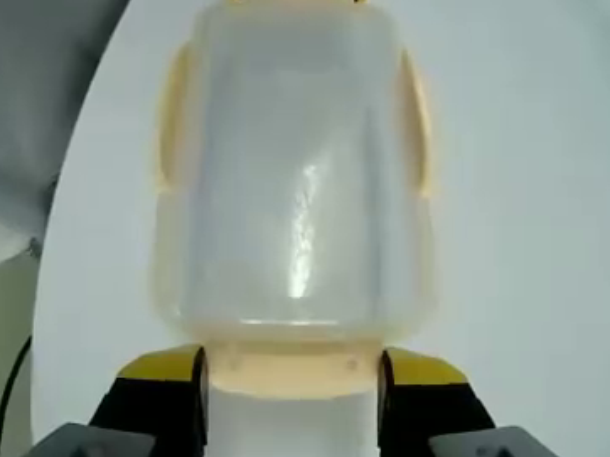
Pixel (572,83) closer than pixel (83,248)?
Answer:
no
Pixel (326,215) closer than pixel (228,380)?
Answer:
no
Pixel (197,16) closer than pixel (533,255)?
Answer:
no
